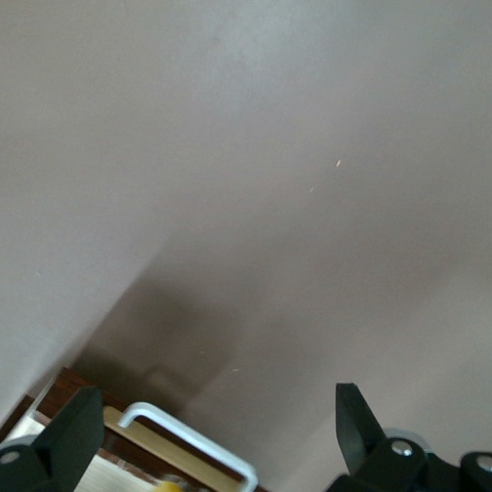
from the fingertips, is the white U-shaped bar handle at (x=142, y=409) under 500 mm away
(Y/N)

Y

